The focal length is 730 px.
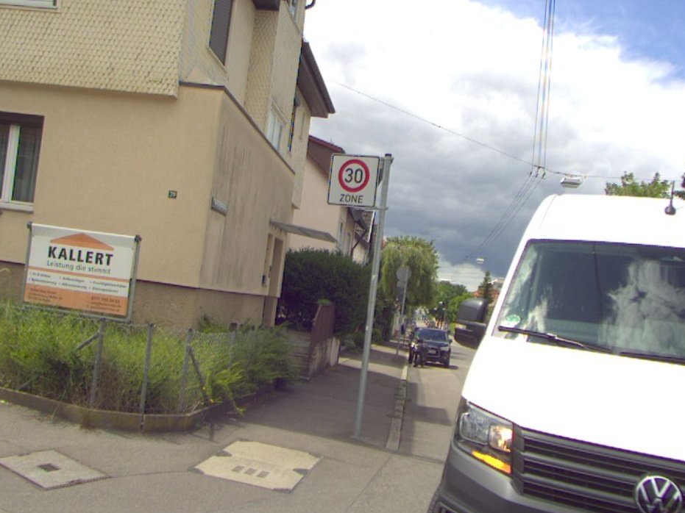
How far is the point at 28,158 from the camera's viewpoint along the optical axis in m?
11.1

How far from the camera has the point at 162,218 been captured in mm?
10448

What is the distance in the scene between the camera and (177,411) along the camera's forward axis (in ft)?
23.3

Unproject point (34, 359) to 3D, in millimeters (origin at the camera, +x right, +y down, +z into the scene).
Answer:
(-2975, 955, 6820)

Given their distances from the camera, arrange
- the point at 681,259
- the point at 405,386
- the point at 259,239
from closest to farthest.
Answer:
1. the point at 681,259
2. the point at 259,239
3. the point at 405,386

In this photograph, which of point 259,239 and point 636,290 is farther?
point 259,239

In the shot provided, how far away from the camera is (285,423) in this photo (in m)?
8.48

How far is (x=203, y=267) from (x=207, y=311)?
35.3 inches

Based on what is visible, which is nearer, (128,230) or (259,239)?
(128,230)

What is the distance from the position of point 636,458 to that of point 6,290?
9.79 meters

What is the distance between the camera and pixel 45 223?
1060cm

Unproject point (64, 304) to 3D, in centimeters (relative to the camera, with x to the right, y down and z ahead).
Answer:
(-359, 60, 917)

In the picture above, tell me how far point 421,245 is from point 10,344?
164ft

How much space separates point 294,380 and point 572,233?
755cm

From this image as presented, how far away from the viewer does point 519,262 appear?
4.72m

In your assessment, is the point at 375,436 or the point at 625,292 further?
the point at 375,436

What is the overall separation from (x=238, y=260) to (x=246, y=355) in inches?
130

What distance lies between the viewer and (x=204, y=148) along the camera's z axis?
1043cm

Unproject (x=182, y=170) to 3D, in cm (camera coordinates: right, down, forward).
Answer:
(-231, -117, 1046)

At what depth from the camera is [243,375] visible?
9012mm

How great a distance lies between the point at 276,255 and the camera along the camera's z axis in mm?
16336

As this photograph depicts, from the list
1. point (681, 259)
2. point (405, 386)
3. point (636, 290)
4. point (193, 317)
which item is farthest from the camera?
point (405, 386)

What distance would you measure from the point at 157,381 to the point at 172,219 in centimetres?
398
